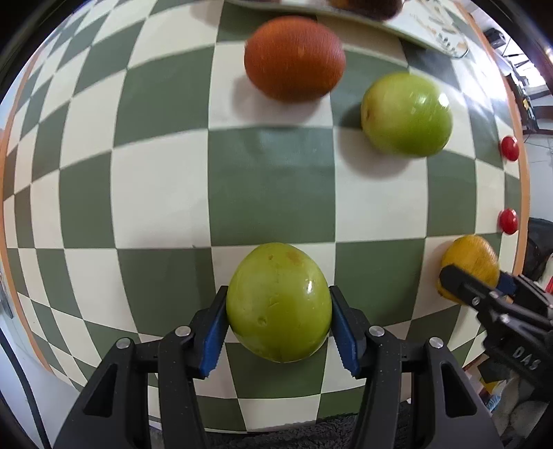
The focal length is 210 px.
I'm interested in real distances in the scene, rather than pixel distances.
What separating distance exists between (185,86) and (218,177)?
3.02 inches

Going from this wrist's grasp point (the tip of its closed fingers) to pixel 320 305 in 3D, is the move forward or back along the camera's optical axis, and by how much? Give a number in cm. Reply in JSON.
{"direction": "back", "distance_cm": 3.9}

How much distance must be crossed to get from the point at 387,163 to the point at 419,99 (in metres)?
0.06

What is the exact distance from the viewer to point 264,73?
0.267ft

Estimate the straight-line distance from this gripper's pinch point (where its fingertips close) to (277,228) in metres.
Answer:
0.04

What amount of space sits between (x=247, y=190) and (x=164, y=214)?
5.9cm

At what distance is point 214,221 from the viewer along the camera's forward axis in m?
0.13

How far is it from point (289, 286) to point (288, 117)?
103 millimetres

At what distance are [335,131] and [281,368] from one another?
0.19 m

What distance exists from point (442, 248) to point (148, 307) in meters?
0.25

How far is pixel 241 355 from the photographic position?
148mm

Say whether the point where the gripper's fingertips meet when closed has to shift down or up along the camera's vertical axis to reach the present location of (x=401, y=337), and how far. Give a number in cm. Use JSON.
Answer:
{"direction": "down", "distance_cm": 6.1}

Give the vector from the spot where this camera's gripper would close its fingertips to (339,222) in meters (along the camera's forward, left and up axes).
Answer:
(0.005, -0.041, 0.042)

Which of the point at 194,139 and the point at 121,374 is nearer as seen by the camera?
the point at 121,374

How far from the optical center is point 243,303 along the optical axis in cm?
8.9

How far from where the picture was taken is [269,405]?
0.528 ft

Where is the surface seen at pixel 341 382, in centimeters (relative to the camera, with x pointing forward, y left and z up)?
(16.0, -6.1, -14.2)

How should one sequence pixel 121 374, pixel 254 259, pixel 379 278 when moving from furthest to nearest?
pixel 379 278 > pixel 254 259 > pixel 121 374

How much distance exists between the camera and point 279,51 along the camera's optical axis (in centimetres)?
7.1

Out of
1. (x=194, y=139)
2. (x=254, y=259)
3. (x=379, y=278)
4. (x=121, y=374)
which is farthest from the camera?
(x=379, y=278)

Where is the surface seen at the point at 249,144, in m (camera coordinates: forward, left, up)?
(0.124, 0.018, 0.057)

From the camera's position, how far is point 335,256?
0.456ft

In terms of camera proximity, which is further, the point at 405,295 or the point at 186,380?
the point at 405,295

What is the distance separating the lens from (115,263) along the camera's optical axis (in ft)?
0.43

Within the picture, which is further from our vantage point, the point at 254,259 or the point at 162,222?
the point at 162,222

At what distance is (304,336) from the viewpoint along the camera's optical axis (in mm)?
87

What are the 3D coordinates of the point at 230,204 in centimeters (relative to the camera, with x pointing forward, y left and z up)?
(13.0, 3.0, 1.9)
